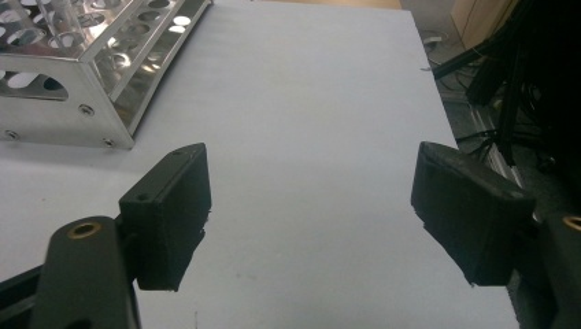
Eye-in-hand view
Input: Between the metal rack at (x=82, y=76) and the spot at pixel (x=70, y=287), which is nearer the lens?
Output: I'd say the spot at pixel (x=70, y=287).
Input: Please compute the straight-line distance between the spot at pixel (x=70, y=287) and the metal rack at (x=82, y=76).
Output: About 0.153 m apart.
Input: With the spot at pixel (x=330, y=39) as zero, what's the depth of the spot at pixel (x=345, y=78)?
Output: I'd say -0.045 m.
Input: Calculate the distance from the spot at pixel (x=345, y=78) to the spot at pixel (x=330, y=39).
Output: It comes to 0.072 m.
